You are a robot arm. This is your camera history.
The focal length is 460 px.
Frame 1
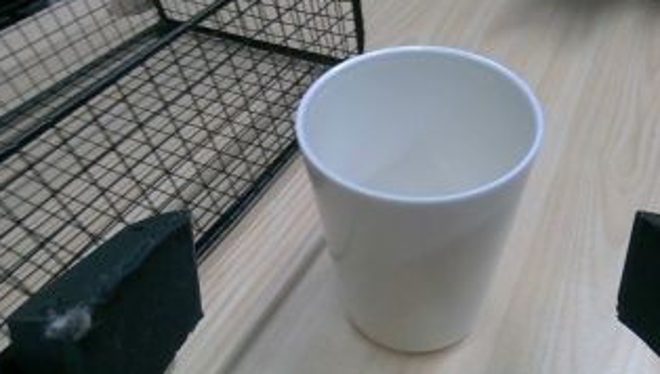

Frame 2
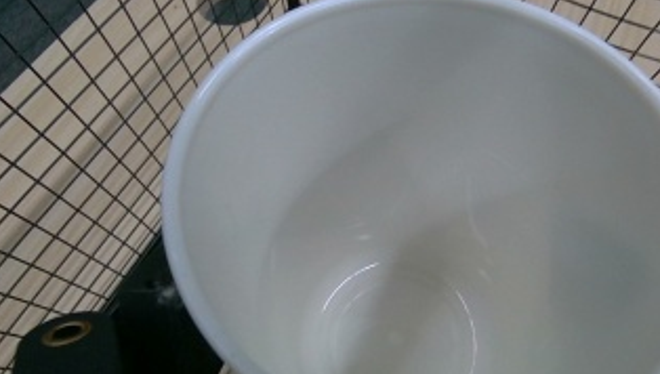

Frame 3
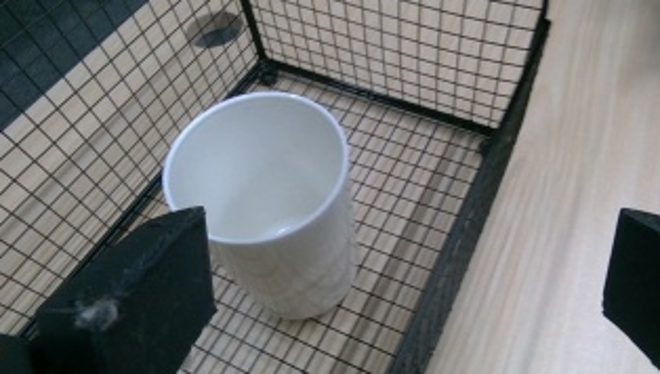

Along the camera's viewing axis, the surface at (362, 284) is 26.0 cm out.
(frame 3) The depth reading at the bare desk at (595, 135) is 30.0 cm.
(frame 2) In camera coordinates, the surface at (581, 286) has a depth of 7.0 cm.
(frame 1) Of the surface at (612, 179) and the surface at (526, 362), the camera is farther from the surface at (612, 179).
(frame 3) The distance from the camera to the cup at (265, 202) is 26.3 cm.
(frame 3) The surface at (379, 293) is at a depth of 25.6 cm.
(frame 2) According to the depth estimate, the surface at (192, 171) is 5.5 cm from the camera.
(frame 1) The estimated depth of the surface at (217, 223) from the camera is 24.0 cm.
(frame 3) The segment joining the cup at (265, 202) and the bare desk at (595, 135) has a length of 22.6 cm.
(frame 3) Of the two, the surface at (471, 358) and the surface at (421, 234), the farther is the surface at (421, 234).
